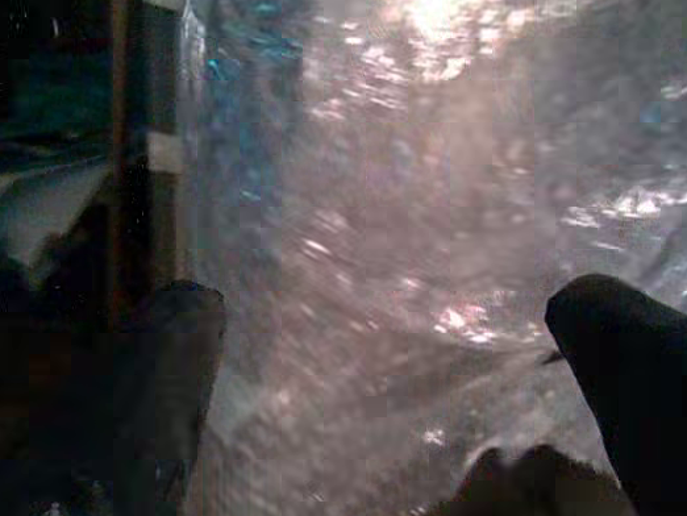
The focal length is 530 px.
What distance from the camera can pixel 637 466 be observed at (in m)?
0.076

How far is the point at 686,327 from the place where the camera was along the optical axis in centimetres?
7.2

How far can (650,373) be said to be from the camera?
71 mm

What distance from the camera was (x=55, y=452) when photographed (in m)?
0.060

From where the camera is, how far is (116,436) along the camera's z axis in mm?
65

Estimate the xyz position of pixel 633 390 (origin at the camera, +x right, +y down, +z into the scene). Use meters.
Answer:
(0.042, 0.019, 0.074)

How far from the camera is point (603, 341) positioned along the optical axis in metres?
0.086

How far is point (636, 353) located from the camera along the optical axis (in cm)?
7.5

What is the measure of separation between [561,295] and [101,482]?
8.7cm

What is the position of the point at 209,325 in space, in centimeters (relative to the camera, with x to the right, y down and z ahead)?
(-2.3, 1.2, 9.4)

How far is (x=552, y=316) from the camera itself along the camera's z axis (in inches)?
4.30

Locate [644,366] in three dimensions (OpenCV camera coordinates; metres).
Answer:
(0.042, 0.015, 0.072)

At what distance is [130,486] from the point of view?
6.4cm
